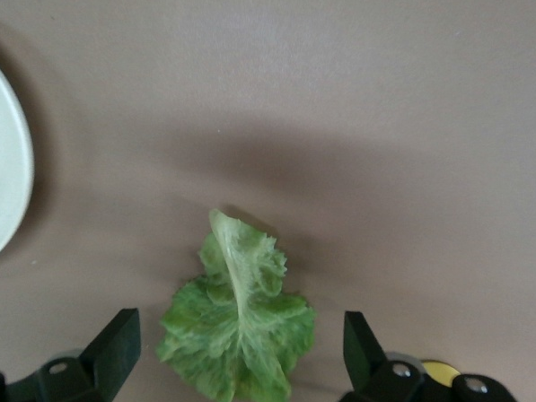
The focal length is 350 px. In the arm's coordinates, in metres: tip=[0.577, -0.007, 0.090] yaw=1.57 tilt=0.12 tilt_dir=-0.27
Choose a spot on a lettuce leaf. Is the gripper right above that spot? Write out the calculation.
Lettuce leaf: pixel (239, 333)
Spot straight below the gripper: (254, 257)
Gap right in the picture ~ -0.013 m
Gap up in the picture ~ -0.065 m
Picture right, in the arm's axes = (cos(yaw), sin(yaw)) = (cos(1.57), sin(1.57)) = (0.001, 1.000)
Picture up, in the arm's axes = (-sin(yaw), cos(yaw)) = (-1.000, 0.001)
Move = gap right * picture right + gap up * picture up = -0.013 * (0.001, 1.000) + (-0.065) * (-1.000, 0.001) = (0.065, -0.013) m
Target = tip + move = (0.577, -0.007) + (0.065, -0.013) = (0.642, -0.020) m
Length of the move = sqrt(0.065**2 + (-0.013)**2) = 0.066 m
Lined up (within 0.02 m)? 0.066 >= 0.02, so no
